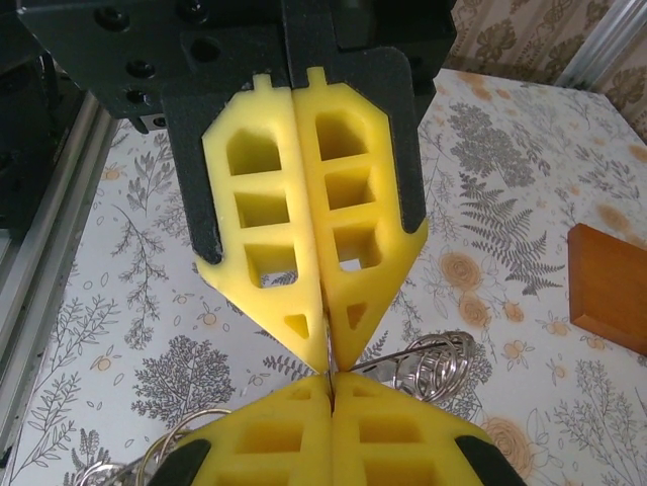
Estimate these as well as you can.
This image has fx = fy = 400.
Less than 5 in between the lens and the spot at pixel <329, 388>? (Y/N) Y
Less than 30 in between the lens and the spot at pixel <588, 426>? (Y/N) Y
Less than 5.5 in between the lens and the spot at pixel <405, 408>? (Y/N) Y
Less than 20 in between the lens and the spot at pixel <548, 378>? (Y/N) Y
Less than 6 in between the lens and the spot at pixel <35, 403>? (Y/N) N
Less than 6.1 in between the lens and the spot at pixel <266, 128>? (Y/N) Y
